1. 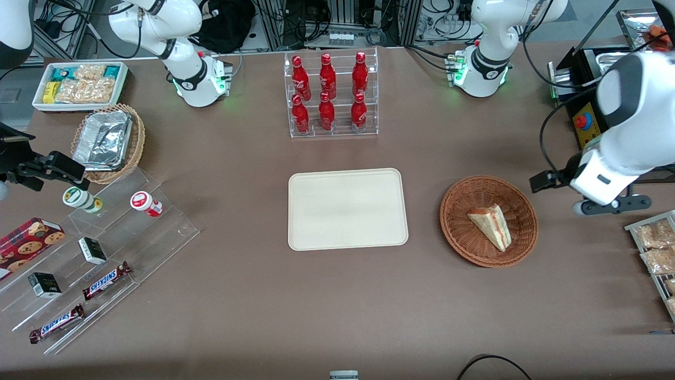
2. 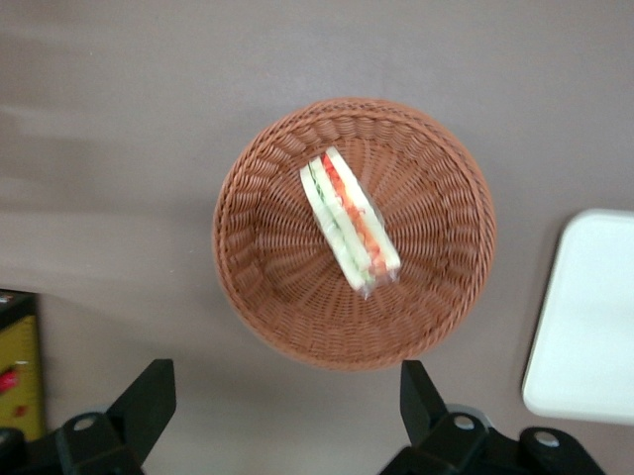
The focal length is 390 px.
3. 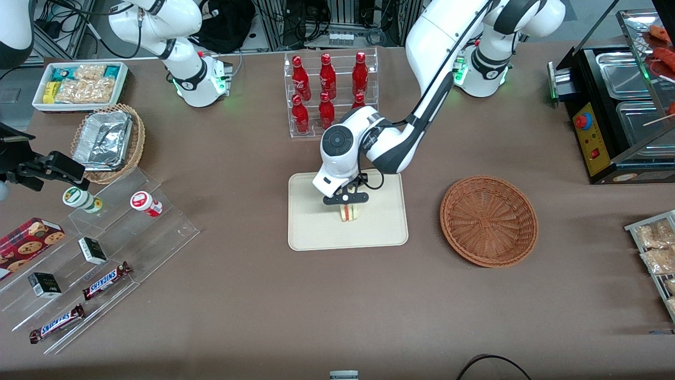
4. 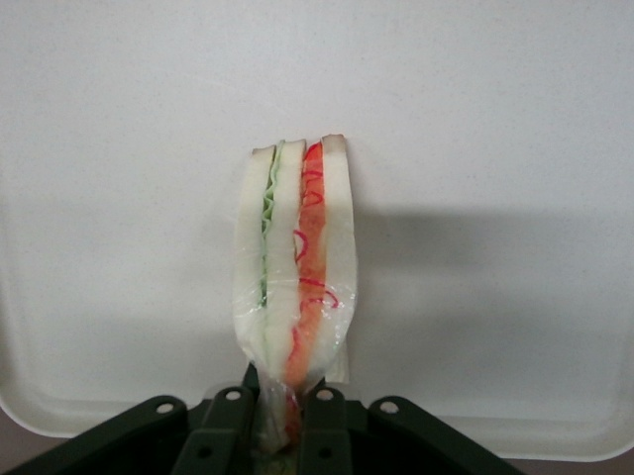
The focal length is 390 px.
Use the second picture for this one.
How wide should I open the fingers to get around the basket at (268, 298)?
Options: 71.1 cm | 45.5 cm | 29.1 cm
29.1 cm
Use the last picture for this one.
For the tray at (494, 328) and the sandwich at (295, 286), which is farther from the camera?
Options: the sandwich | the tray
the tray
